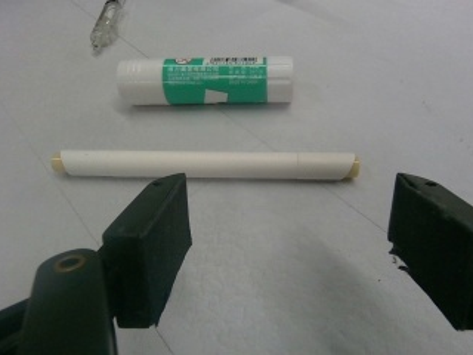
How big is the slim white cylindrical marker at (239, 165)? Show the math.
Real span ≈ 14.9 cm
Edges: (52, 163), (358, 167)
Span in pixels = √((358 − 52)² + (167 − 163)²) = 306 px
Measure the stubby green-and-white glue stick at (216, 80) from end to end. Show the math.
Real span ≈ 9.6 cm
Edges: (117, 82), (291, 79)
Span in pixels = √((291 − 117)² + (82 − 79)²) = 174 px
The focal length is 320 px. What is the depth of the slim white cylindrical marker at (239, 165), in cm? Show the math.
Distance from the camera = focal length × real span ÷ span in pixels = 320 × 14.9 ÷ 306 = 15.6 cm
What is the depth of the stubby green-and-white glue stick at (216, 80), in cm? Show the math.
Distance from the camera = focal length × real span ÷ span in pixels = 320 × 9.6 ÷ 174 = 17.7 cm
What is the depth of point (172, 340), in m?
0.118
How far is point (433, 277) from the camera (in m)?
0.079
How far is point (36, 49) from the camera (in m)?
0.239
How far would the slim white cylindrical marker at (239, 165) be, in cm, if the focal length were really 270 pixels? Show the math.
Distance from the camera = focal length × real span ÷ span in pixels = 270 × 14.9 ÷ 306 = 13.1 cm
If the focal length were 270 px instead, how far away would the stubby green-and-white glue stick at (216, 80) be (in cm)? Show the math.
Distance from the camera = focal length × real span ÷ span in pixels = 270 × 9.6 ÷ 174 = 14.9 cm
